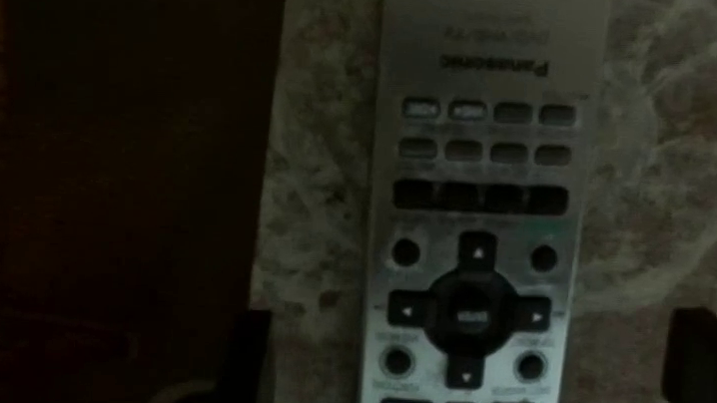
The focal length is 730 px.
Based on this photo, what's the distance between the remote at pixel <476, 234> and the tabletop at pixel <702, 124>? Approx. 71 mm.
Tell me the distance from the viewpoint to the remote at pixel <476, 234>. Approx. 163 mm.
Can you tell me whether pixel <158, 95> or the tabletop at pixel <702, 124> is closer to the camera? The tabletop at pixel <702, 124>.
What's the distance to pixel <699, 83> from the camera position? Approx. 187 mm.
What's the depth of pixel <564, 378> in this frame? Approx. 197 mm.
